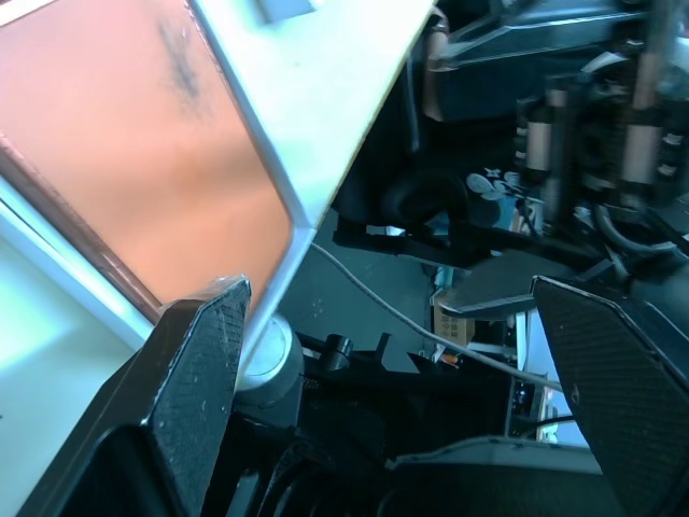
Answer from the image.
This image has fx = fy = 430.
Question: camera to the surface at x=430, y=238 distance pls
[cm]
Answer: About 85.9 centimetres.

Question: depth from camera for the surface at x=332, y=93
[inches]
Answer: Around 8.5 inches.

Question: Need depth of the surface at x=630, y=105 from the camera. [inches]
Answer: That's 5.8 inches.

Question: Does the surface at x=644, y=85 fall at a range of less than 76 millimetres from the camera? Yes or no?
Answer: No

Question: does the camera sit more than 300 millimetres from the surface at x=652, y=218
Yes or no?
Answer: No

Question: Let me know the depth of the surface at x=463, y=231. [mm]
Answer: About 832 millimetres from the camera.

